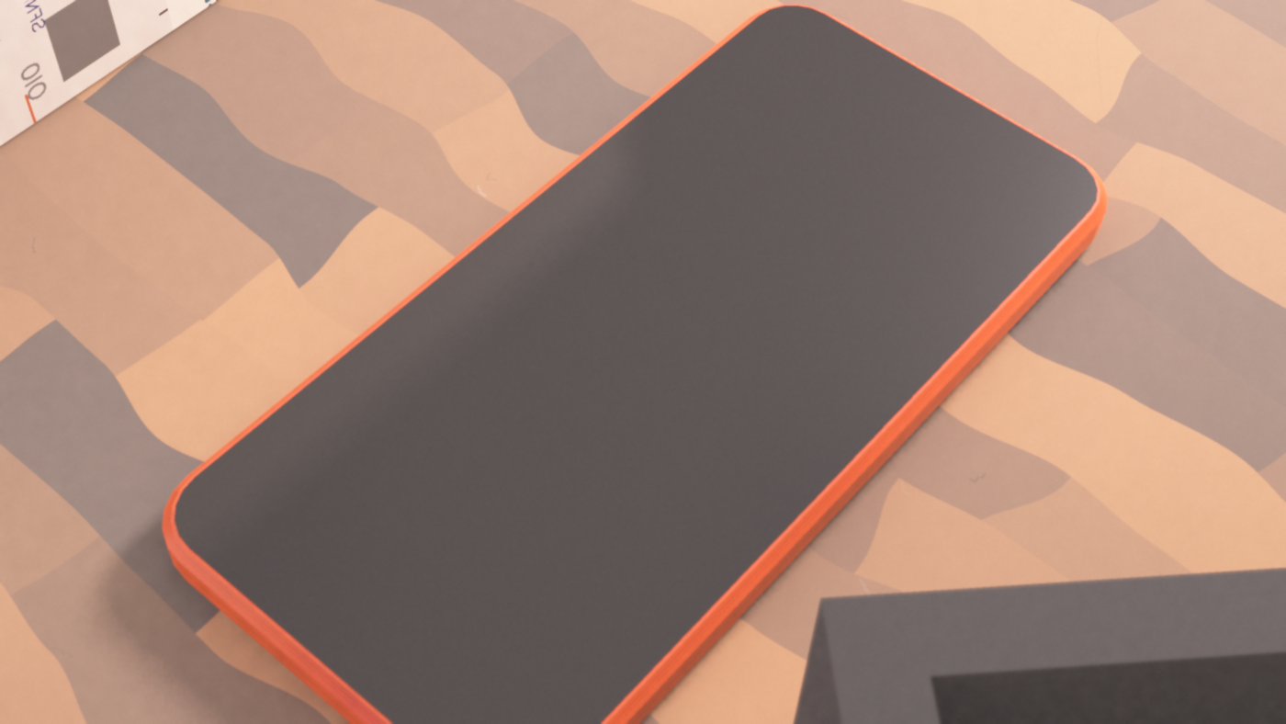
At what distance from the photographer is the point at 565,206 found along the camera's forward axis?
29.5 centimetres

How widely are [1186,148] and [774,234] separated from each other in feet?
0.27

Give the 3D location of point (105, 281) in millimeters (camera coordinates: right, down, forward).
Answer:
(-88, -13, 293)

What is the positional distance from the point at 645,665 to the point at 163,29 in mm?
157

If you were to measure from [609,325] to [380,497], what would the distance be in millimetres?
46

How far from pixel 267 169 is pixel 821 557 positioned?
0.12 meters

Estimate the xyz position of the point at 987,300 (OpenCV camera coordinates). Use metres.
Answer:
(0.055, -0.010, 0.285)

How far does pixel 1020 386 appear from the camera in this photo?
285mm

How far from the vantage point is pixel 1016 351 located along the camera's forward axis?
0.950 feet

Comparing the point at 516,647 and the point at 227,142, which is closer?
the point at 516,647

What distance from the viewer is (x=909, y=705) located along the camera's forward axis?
0.17 m

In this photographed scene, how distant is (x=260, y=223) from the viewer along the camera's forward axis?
30.1 cm

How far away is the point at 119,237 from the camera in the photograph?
0.30 meters

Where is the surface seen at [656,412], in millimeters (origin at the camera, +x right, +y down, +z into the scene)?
(2, 8, 270)

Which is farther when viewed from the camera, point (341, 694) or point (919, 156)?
point (919, 156)

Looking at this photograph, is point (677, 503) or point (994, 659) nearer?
point (994, 659)

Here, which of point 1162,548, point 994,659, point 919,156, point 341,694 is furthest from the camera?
point 919,156

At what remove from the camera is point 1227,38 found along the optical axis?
1.100ft

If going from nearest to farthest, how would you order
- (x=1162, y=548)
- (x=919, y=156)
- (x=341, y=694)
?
(x=341, y=694) → (x=1162, y=548) → (x=919, y=156)

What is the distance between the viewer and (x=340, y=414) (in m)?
0.27

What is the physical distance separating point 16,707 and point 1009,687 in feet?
0.47

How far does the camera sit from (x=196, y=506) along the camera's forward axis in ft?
0.85
